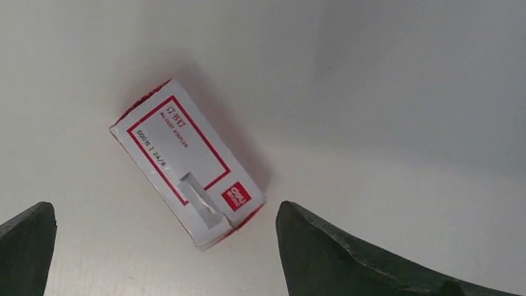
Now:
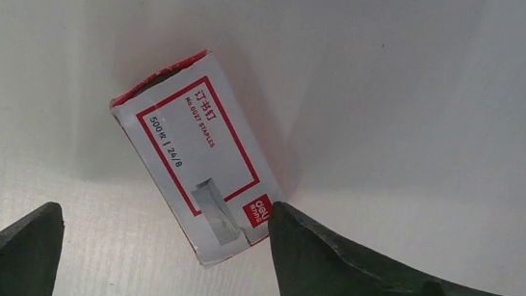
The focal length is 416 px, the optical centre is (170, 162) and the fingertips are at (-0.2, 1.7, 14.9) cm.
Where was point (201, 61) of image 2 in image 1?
[167, 85]
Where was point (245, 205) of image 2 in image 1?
[223, 193]
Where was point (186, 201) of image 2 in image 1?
[175, 194]
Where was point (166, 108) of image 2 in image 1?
[146, 122]
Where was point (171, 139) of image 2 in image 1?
[154, 145]
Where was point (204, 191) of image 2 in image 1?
[186, 183]
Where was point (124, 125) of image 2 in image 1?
[121, 141]
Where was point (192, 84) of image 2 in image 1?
[163, 102]
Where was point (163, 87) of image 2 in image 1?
[141, 107]
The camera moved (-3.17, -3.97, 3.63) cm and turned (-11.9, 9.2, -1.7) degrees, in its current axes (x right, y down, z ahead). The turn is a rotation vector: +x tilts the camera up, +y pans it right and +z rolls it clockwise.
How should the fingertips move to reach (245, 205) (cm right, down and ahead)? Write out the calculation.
Match in image 1: (223, 193)
Lens distortion: small
Without the rotation = (223, 193) rotated by (11.9, -9.2, 1.7) degrees = (156, 107)
Parallax in y = 107 - 205 = -98 px
Pixels from centre = 107 - 162 = -55 px
Depth = (focal length × move down - pixels from centre × move ahead) / parallax = (416 × (-3.97) - (-55) × 3.63) / (-98) = (-1651.52 - (-199.65)) / (-98) = -1451.87 / (-98) = 14.8 cm
Right of the camera = (x - centre x) × depth / focal length = (245 - 170) × 14.8 / 416 = 2.7 cm
Down from the camera = (y - centre y) × depth / focal length = (205 - 162) × 14.8 / 416 = 1.5 cm
Offset = (right, down, depth) - fingertips = (2.7, 1.5, 14.8) - (-0.2, 1.7, 14.9) = (2.9, -0.2, -0.1) cm
Between the fingers? maybe
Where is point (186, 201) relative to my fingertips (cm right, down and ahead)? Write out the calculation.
Match in image 1: (175, 194)
Lens distortion: small
Without the rotation = (175, 194) rotated by (11.9, -9.2, 1.7) degrees = (108, 106)
Parallax in y = 106 - 201 = -95 px
Pixels from centre = 106 - 162 = -56 px
Depth = (focal length × move down - pixels from centre × move ahead) / parallax = (416 × (-3.97) - (-56) × 3.63) / (-95) = (-1651.52 - (-203.28)) / (-95) = -1448.24 / (-95) = 15.2 cm
Right of the camera = (x - centre x) × depth / focal length = (186 - 170) × 15.2 / 416 = 0.6 cm
Down from the camera = (y - centre y) × depth / focal length = (201 - 162) × 15.2 / 416 = 1.4 cm
Offset = (right, down, depth) - fingertips = (0.6, 1.4, 15.2) - (-0.2, 1.7, 14.9) = (0.8, -0.3, 0.3) cm
Between the fingers? yes
